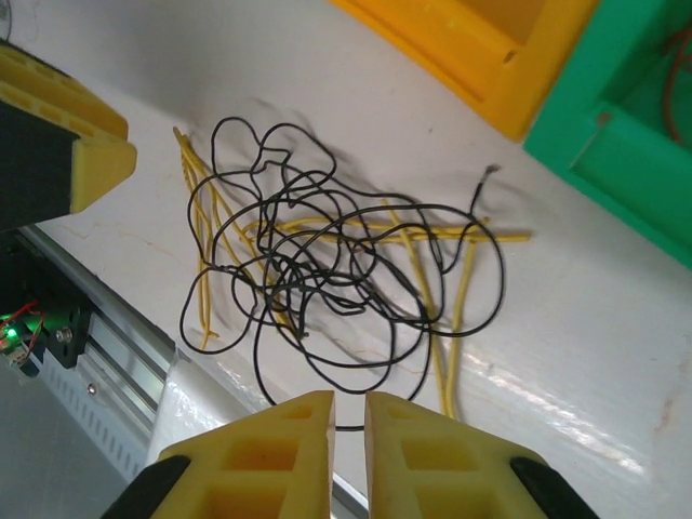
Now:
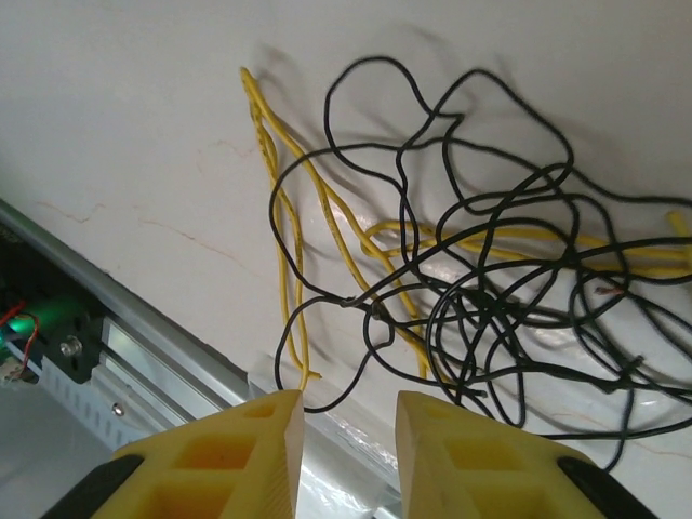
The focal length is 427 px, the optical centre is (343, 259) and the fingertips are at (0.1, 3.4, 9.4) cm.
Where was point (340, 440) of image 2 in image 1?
[227, 384]
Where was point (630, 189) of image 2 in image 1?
[370, 189]
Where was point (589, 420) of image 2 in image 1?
[375, 353]
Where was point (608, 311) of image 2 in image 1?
[373, 271]
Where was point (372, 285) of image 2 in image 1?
[243, 262]
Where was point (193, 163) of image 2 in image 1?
[151, 191]
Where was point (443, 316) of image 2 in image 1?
[288, 283]
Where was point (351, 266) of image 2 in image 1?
[230, 249]
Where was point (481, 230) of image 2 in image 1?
[296, 220]
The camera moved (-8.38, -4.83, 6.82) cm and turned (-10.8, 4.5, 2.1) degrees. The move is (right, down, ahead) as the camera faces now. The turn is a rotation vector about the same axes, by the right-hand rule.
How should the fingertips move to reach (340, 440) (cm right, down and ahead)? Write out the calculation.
In image 1: (227, 384)
Lens distortion: small
With the camera's turn undone = (227, 384) rotated by (10.8, -4.5, -2.1) degrees = (198, 307)
Parallax in x = 198 - 340 = -142 px
Pixels from centre = 198 - 343 = -145 px
Depth = (focal length · move right - pixels from centre · move ahead) / parallax = (427 · (-8.38) - (-145) · 6.82) / (-142) = (-3578.26 - (-988.9)) / (-142) = -2589.36 / (-142) = 18.2 cm
Right of the camera = (x - centre x) · depth / focal length = (340 - 343) · 18.2 / 427 = -0.1 cm
Down from the camera = (y - centre y) · depth / focal length = (440 - 259) · 18.2 / 427 = 7.7 cm
From the fingertips = (right, down, depth) - fingertips = (-0.1, 7.7, 18.2) - (0.1, 3.4, 9.4) = (-0.2, 4.3, 8.8) cm
If I closed now, would that point be between the fingertips? no
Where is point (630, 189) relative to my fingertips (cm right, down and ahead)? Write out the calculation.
In image 1: (370, 189)
Lens distortion: small
With the camera's turn undone = (370, 189) rotated by (10.8, -4.5, -2.1) degrees = (333, 102)
Parallax in x = 333 - 630 = -297 px
Pixels from centre = 333 - 343 = -10 px
Depth = (focal length · move right - pixels from centre · move ahead) / parallax = (427 · (-8.38) - (-10) · 6.82) / (-297) = (-3578.26 - (-68.2)) / (-297) = -3510.06 / (-297) = 11.8 cm
Right of the camera = (x - centre x) · depth / focal length = (630 - 343) · 11.8 / 427 = 7.9 cm
Down from the camera = (y - centre y) · depth / focal length = (189 - 259) · 11.8 / 427 = -1.9 cm
From the fingertips = (right, down, depth) - fingertips = (7.9, -1.9, 11.8) - (0.1, 3.4, 9.4) = (7.8, -5.3, 2.4) cm
If I closed now, would that point be between the fingertips? no
